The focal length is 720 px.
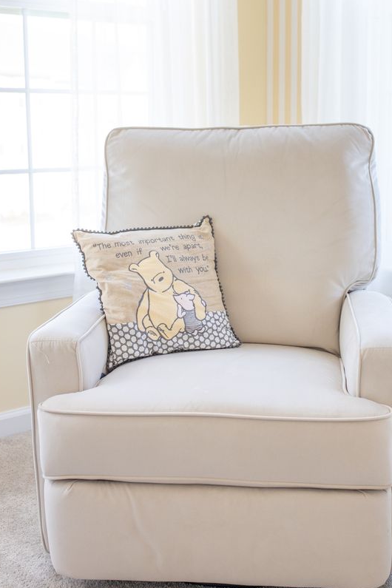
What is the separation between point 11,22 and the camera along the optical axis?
8.11 feet

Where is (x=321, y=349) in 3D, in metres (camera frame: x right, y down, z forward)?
(0.35, 0.16, 2.02)

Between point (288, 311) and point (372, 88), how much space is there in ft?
3.14

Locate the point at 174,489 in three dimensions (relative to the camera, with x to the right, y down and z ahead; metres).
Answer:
(-0.05, 0.42, 1.58)

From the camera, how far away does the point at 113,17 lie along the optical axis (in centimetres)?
249

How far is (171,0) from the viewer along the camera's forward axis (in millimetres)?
2596

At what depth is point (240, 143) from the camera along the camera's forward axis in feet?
7.08

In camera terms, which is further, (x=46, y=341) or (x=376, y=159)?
(x=376, y=159)

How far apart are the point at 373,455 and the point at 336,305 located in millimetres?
600

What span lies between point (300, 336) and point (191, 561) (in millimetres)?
695

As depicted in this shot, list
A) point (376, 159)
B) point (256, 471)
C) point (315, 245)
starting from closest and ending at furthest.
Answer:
point (256, 471), point (315, 245), point (376, 159)

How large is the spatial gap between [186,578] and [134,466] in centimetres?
29

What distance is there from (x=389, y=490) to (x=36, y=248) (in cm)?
161

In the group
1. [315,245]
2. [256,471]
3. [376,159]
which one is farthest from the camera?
[376,159]

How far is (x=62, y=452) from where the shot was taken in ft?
5.17

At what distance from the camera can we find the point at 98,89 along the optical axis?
8.21 feet

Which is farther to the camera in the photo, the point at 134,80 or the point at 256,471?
the point at 134,80

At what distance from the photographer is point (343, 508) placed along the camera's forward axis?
1.52 meters

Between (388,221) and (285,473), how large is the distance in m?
1.26

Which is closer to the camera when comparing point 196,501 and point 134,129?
point 196,501

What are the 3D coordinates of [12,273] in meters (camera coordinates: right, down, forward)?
(-0.65, -0.07, 2.58)

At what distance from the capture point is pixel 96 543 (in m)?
1.62

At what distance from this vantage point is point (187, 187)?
2.13 metres
